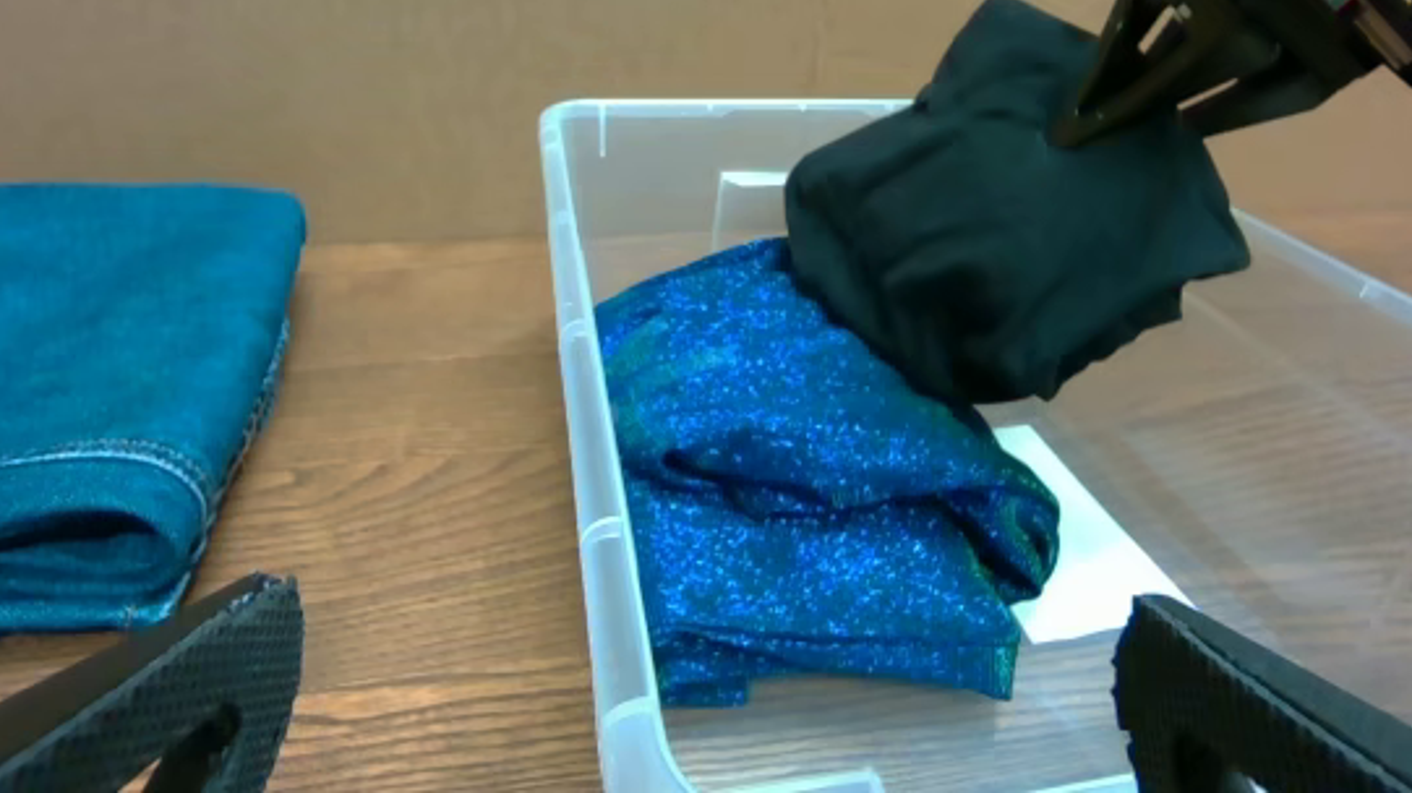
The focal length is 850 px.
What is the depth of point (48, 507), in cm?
26.5
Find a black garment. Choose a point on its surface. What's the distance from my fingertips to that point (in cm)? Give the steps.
Where the fingertips would meet: pixel (698, 625), depth ≈ 9.5 cm
Black garment: pixel (1000, 249), depth ≈ 29.8 cm
Ahead = object depth - fingertip depth = 29.8 - 9.5 = 20.3 cm
Right of the fingertips ≈ 10.4 cm
Down from the fingertips ≈ -6.1 cm
Distance = √(ahead² + right² + down²) = √(20.3² + 10.4² + (-6.1)²) = 23.6 cm
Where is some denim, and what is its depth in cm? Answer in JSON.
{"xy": [79, 327], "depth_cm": 36.8}
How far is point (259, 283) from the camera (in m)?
0.407
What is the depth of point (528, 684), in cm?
28.5
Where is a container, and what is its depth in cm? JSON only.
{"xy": [1285, 457], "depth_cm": 32.8}
